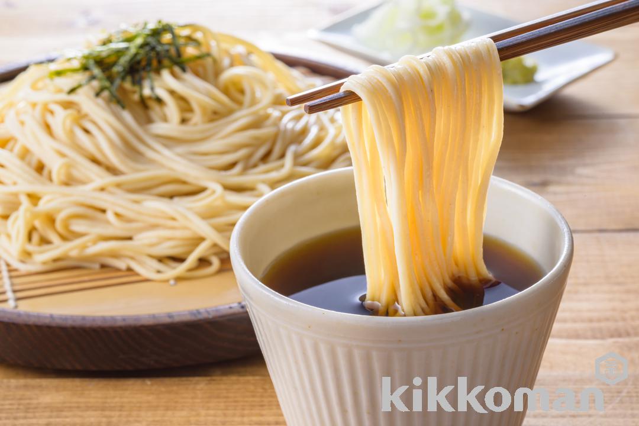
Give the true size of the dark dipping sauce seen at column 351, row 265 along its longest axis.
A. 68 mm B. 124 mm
A
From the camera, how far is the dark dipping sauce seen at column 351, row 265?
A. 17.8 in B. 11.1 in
B
